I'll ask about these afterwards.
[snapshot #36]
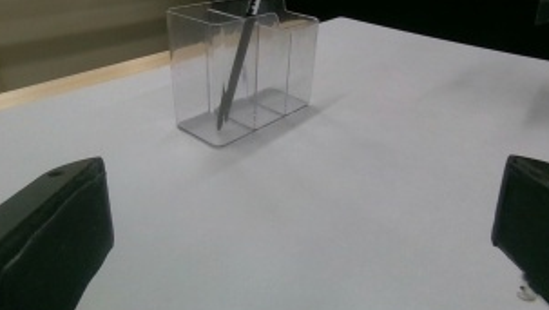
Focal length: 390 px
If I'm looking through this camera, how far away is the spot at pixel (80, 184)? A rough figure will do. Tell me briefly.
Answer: About 77 mm from the camera.
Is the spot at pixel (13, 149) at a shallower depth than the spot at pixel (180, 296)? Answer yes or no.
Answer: no
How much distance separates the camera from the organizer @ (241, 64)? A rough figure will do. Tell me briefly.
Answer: Around 297 mm.
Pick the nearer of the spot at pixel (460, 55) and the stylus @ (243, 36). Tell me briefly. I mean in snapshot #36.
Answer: It looks like the stylus @ (243, 36) is nearer.
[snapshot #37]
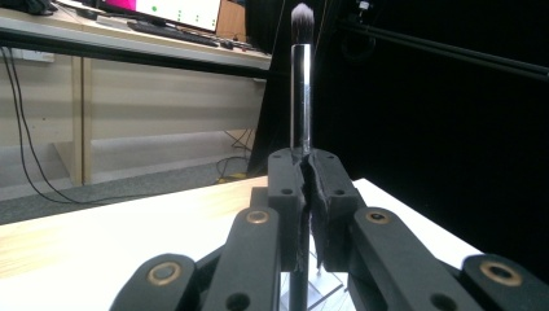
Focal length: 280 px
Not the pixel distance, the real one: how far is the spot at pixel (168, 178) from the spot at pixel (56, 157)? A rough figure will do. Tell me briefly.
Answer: It's about 570 mm.
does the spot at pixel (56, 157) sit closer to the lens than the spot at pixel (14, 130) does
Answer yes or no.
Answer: no
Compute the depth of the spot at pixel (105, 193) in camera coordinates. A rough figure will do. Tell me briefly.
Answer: Maybe 1384 mm.
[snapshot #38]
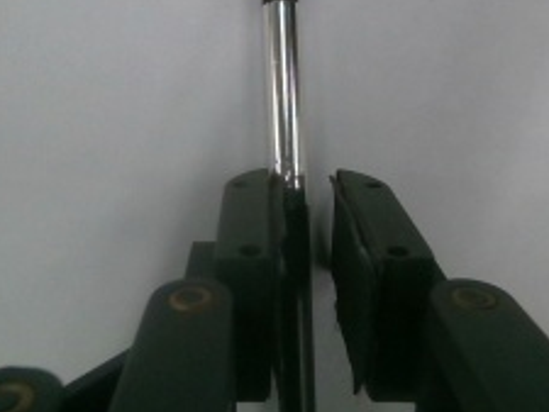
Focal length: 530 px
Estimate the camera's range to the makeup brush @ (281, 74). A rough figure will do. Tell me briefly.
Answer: Its depth is about 105 mm.
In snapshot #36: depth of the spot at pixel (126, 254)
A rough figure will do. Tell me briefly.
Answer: It's 223 mm away.
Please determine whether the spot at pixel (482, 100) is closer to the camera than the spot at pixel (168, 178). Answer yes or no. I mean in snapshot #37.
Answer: yes
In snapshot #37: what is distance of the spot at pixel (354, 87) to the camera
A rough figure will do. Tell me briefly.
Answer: About 1401 mm from the camera.
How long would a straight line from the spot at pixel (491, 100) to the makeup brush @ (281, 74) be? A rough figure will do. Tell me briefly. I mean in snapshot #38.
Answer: approx 50 mm
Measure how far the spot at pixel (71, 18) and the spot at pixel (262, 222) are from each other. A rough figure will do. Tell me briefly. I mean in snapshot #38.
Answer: About 61 mm, straight-line.
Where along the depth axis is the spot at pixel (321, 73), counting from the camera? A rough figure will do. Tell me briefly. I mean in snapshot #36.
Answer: It's 472 mm away.
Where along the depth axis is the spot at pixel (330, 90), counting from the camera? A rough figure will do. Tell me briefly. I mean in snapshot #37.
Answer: It's about 1500 mm away.
